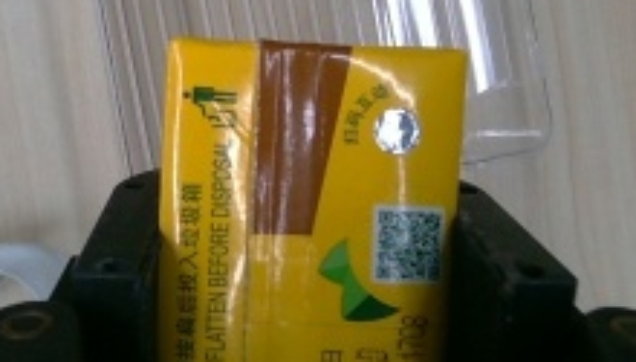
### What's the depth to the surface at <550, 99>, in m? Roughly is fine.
Around 0.33 metres.

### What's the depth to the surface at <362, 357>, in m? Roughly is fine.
Around 0.08 metres.

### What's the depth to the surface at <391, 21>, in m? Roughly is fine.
Around 0.31 metres.

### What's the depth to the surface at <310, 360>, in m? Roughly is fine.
Around 0.08 metres.

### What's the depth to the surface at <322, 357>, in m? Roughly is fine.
Around 0.08 metres.

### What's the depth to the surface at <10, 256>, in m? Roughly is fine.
Around 0.24 metres.

